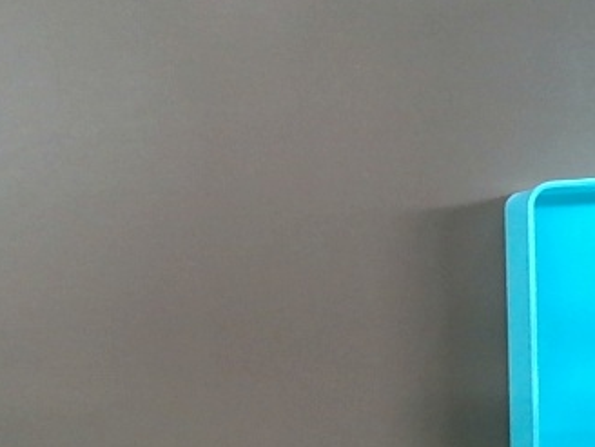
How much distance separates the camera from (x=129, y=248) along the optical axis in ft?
1.845

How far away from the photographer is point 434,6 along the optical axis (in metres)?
0.544

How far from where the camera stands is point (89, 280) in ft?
1.854

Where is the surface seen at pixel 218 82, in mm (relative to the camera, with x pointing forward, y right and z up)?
(553, -62, 109)

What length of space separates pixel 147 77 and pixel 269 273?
0.181 meters

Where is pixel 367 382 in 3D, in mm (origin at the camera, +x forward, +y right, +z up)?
(561, 56, -128)

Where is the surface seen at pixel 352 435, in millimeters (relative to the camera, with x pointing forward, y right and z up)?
(564, 45, -173)

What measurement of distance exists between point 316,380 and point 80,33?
0.332 m

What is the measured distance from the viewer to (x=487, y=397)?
55.8 cm

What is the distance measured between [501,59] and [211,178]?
0.790 feet

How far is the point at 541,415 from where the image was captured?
0.559m

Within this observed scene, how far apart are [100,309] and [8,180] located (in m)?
0.128

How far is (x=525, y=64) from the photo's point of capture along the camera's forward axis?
0.544 metres

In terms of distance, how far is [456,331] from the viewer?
0.557 metres

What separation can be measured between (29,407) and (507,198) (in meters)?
0.423

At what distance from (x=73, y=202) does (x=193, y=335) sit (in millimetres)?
143

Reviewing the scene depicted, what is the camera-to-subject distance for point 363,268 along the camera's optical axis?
1.826 feet

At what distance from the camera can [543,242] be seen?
1.806 ft
